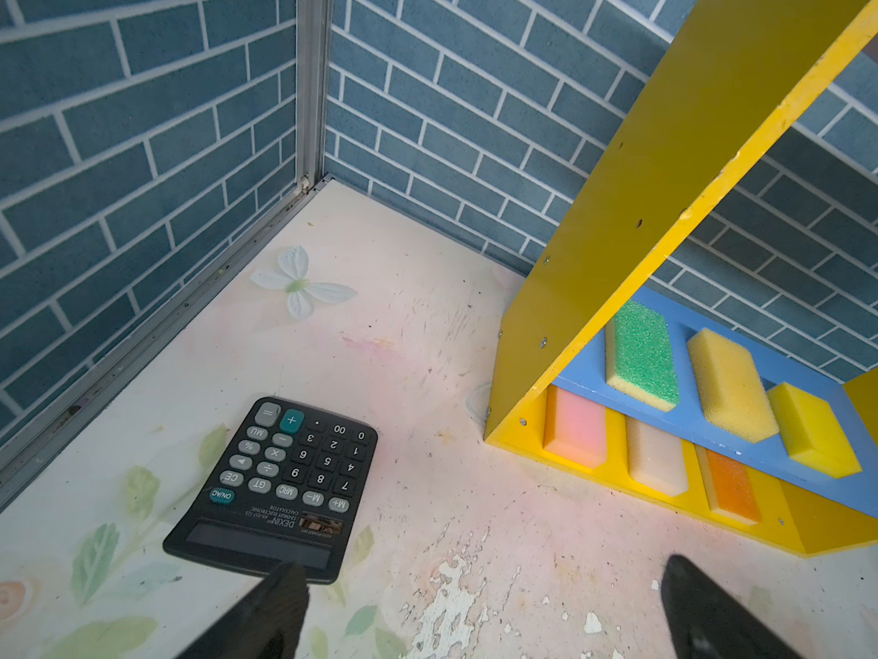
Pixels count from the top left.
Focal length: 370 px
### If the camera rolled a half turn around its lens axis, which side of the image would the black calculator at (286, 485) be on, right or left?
Right

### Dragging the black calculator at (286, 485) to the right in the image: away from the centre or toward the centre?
Toward the centre

